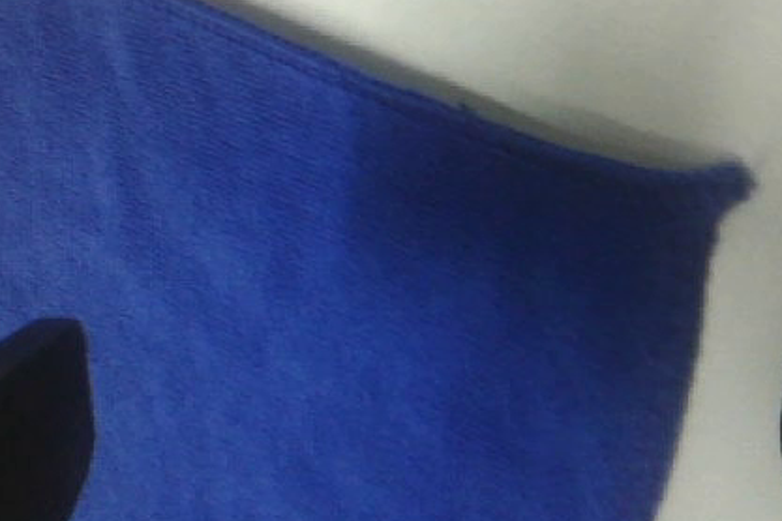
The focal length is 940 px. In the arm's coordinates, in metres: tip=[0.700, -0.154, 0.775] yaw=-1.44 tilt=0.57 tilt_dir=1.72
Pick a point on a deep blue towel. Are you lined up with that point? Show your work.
Deep blue towel: pixel (391, 325)
Spot straight below the gripper: (537, 281)
Error right in the image ≈ -0.026 m
Error up in the image ≈ -0.015 m
Image right, in the arm's axes = (cos(yaw), sin(yaw)) = (cos(-1.44), sin(-1.44)) = (0.130, -0.991)
Image up, in the arm's axes = (-sin(yaw), cos(yaw)) = (0.991, 0.130)
Move = error right * image right + error up * image up = -0.026 * (0.130, -0.991) + (-0.015) * (0.991, 0.130) = (-0.018, 0.024) m
Goal = tip + move = (0.700, -0.154) + (-0.018, 0.024) = (0.682, -0.130) m
Length of the move = sqrt((-0.018)^2 + 0.024^2) = 0.030 m
Lined up (within 0.02 m)? 0.030 >= 0.02, so no
